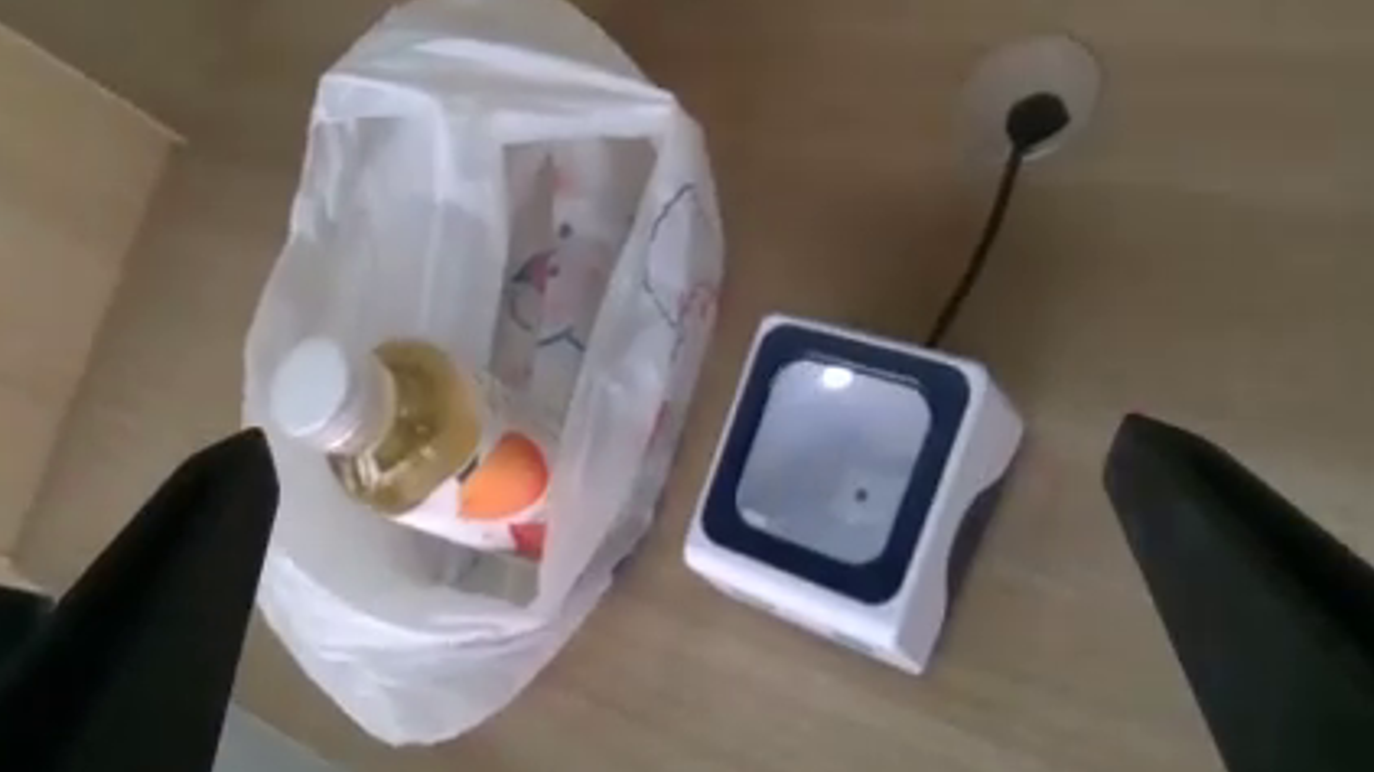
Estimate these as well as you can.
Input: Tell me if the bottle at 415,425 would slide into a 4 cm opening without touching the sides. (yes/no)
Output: No.
